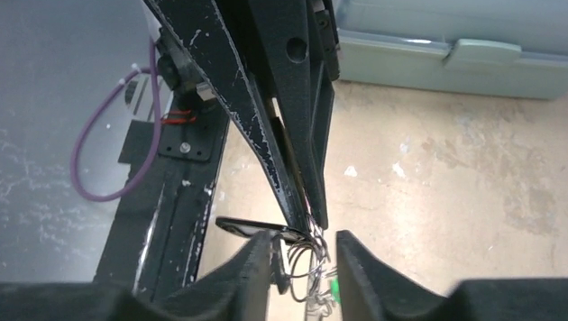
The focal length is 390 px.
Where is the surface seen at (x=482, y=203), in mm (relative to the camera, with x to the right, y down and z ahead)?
(284, 61, 542)

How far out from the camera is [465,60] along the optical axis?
50.9 cm

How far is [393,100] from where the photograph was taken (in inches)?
23.82

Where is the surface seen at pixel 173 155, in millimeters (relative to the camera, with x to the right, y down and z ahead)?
(-145, -7, 529)

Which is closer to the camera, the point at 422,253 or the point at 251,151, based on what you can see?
the point at 422,253

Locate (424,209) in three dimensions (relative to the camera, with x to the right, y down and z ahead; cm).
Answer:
(19.4, 6.8, 53.2)

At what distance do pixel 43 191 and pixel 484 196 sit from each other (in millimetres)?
587

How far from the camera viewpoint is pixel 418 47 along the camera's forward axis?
0.51 metres

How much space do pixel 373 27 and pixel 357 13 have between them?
32mm

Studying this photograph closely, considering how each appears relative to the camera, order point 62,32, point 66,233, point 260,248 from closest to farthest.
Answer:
point 260,248, point 66,233, point 62,32

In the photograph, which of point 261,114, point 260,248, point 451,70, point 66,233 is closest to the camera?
point 260,248

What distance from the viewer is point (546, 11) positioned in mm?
453

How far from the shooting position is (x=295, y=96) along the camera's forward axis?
15.4 cm

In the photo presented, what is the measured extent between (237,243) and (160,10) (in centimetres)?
39.4

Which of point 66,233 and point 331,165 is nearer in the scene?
point 66,233

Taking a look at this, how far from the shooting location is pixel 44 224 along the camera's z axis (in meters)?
0.48

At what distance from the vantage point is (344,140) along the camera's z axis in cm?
57.0

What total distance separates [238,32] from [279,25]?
0.02 metres

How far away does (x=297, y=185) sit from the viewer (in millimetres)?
170

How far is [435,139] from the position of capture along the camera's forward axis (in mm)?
581

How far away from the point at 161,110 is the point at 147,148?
0.06 meters

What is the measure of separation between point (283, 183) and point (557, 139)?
0.61 meters

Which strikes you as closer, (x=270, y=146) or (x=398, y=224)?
(x=270, y=146)
